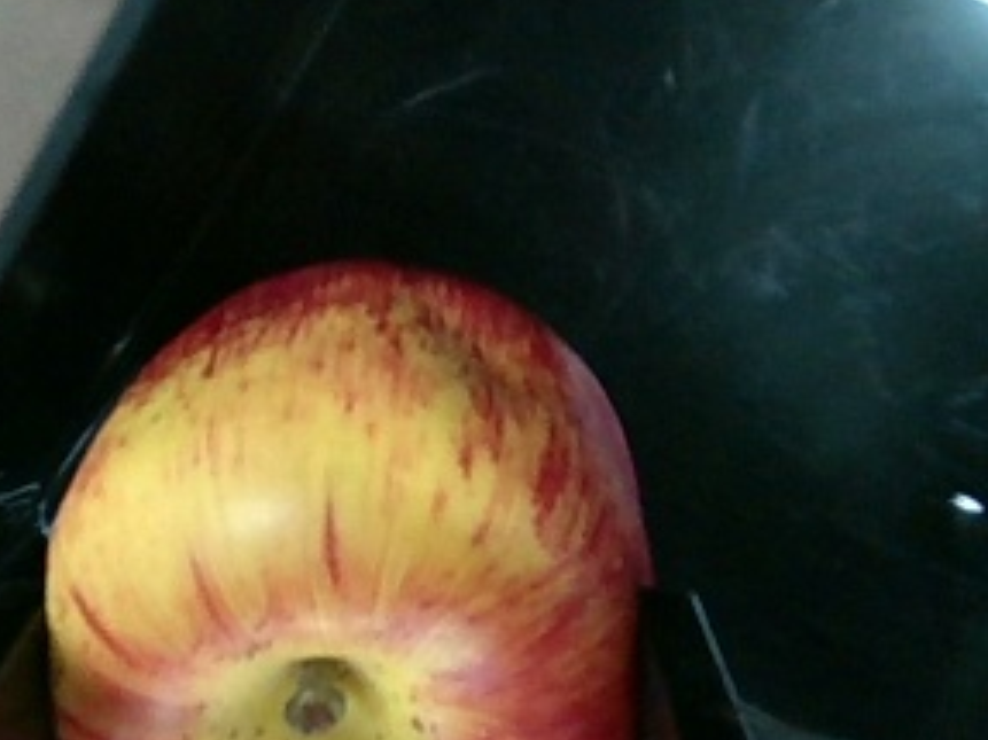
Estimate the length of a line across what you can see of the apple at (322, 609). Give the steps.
True size ≈ 6.2 cm
Endpoints: (47, 588), (634, 634)
Apparent size = √((634 − 47)² + (634 − 588)²) = 589 px
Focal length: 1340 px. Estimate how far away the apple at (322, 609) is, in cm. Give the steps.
Distance from the camera = focal length × true size ÷ apparent size = 1340 × 6.2 ÷ 589 = 14.1 cm
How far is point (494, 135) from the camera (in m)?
0.242
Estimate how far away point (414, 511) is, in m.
0.130
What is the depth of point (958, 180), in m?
0.233
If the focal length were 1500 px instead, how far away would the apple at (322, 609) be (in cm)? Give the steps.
Distance from the camera = focal length × true size ÷ apparent size = 1500 × 6.2 ÷ 589 = 15.8 cm
